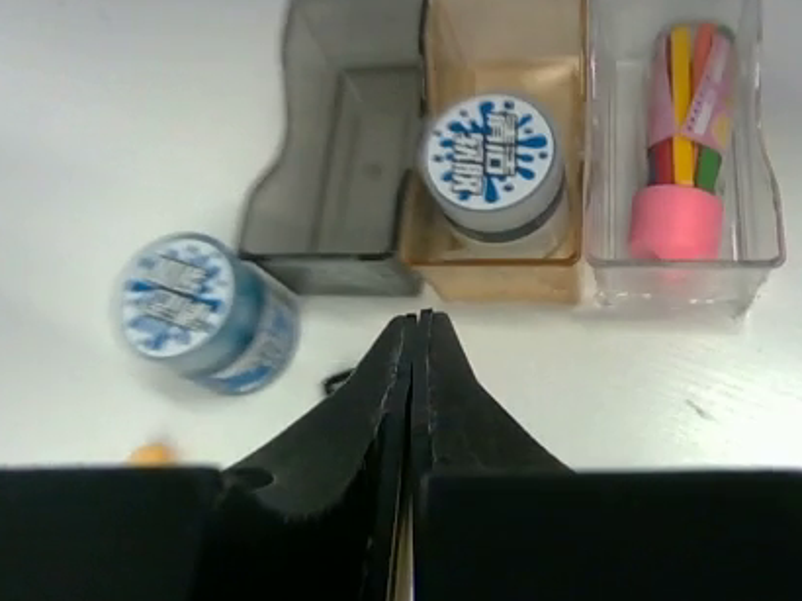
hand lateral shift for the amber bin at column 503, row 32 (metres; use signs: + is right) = 0.04
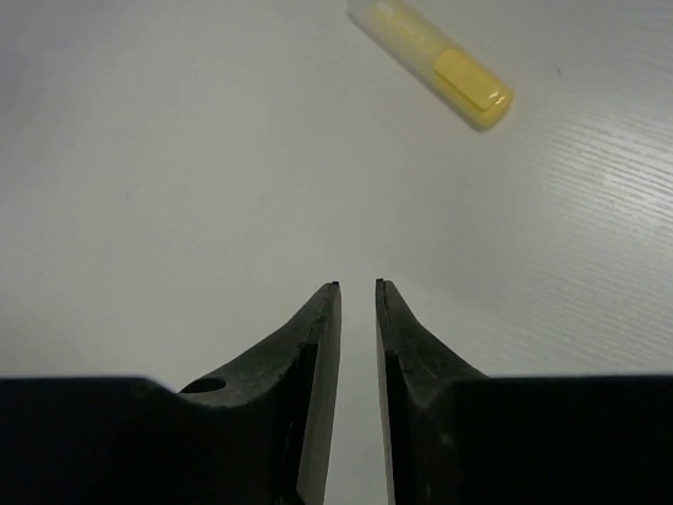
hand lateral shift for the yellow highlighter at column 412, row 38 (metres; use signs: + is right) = 0.03
